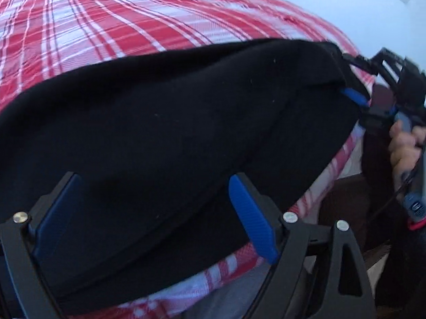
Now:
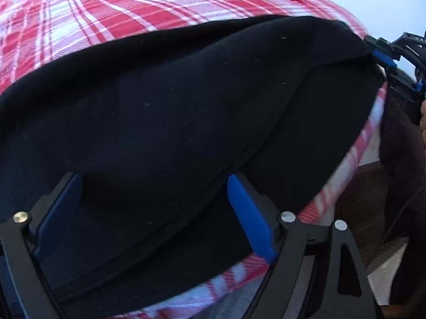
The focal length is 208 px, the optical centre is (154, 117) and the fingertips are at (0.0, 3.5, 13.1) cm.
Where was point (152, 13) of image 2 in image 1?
[156, 28]
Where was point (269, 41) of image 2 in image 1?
[264, 63]
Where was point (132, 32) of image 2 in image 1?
[139, 47]
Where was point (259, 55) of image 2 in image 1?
[254, 76]
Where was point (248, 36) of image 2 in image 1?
[245, 58]
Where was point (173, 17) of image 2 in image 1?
[176, 34]
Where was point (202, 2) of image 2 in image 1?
[202, 20]
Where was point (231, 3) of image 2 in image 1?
[229, 22]
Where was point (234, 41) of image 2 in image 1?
[231, 62]
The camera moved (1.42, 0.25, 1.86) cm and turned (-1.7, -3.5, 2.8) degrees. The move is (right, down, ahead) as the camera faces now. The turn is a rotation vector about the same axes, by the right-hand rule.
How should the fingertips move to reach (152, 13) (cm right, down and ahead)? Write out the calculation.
In image 1: (156, 28)
Lens distortion: significant, but it mostly cancels in the depth
Without the rotation = (156, 28) rotated by (1.7, 3.5, -2.8) degrees = (164, 20)
Shift in x = 164 - 152 = 12 px
Pixels from centre = 164 - 154 = 10 px
Depth = (focal length * move right - pixels from centre * move ahead) / shift = (208 * 1.42 - 10 * 1.86) / 12 = (295.36 - 18.6) / 12 = 276.76 / 12 = 23.1 cm
Right of the camera: about -0.2 cm
Down from the camera: about -12.8 cm
Offset = (right, down, depth) - fingertips = (-0.2, -12.8, 23.1) - (0.0, 3.5, 13.1) = (-0.2, -16.3, 10.0) cm
Between the fingers? no
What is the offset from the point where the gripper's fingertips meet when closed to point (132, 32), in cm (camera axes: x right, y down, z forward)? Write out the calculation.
In image 1: (139, 47)
Lens distortion: small
Without the rotation = (139, 47) rotated by (1.7, 3.5, -2.8) degrees = (148, 41)
Shift in x = 148 - 132 = 16 px
Pixels from centre = 148 - 154 = -6 px
Depth = (focal length * move right - pixels from centre * move ahead) / shift = (208 * 1.42 - (-6) * 1.86) / 16 = (295.36 - (-11.16)) / 16 = 306.52 / 16 = 19.2 cm
Right of the camera: about -2.1 cm
Down from the camera: about -8.3 cm
Offset = (right, down, depth) - fingertips = (-2.1, -8.3, 19.2) - (0.0, 3.5, 13.1) = (-2.1, -11.8, 6.1) cm
Between the fingers? no
